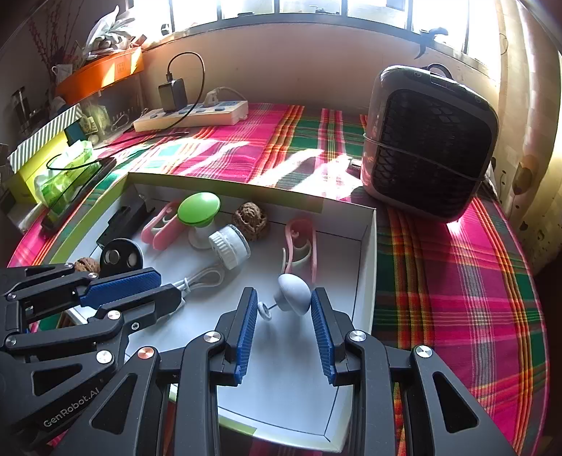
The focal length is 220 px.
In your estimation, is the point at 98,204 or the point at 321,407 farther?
the point at 98,204

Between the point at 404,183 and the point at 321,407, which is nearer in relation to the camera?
the point at 321,407

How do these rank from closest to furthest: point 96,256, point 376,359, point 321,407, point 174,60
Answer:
1. point 376,359
2. point 321,407
3. point 96,256
4. point 174,60

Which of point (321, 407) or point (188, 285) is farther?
point (188, 285)

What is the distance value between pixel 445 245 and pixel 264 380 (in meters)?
0.187

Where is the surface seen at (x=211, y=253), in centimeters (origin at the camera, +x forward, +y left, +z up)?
(16.2, 5.2, -1.9)

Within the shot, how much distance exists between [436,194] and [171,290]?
8.31 inches

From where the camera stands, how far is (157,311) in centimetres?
10.7

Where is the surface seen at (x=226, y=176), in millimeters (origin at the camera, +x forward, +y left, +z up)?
(231, 58, 55)

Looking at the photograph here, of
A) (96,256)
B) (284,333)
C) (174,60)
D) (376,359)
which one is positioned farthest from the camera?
(174,60)

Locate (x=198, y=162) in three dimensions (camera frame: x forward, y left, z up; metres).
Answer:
(0.257, 0.102, 0.082)

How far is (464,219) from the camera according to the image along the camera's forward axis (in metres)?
0.191

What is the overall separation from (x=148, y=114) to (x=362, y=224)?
1.639 feet

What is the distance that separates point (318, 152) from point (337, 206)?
0.468 feet

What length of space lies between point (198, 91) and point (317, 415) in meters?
0.621

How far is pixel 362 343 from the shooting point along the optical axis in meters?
0.070

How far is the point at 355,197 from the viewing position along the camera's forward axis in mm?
206

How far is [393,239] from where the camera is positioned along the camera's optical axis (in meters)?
0.172

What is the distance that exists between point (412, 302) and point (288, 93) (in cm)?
46.5

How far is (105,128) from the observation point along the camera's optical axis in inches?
15.22

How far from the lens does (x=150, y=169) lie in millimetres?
254

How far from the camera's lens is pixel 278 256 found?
6.29 inches

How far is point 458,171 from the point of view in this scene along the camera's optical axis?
0.134m
